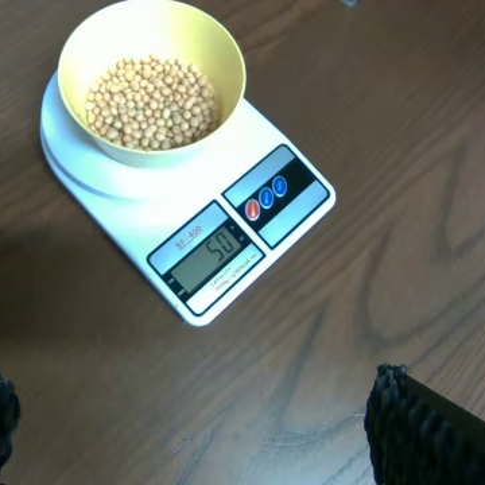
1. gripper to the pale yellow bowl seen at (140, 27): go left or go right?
left
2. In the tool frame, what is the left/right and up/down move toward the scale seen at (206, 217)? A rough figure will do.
It's 8mm to the right and 51mm down in the gripper's frame.
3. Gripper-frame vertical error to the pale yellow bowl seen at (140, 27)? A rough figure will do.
About 73mm up.
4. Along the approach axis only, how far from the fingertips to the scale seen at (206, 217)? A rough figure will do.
223mm in the pointing direction.
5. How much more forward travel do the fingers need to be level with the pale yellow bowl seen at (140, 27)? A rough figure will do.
Looks like 277mm.
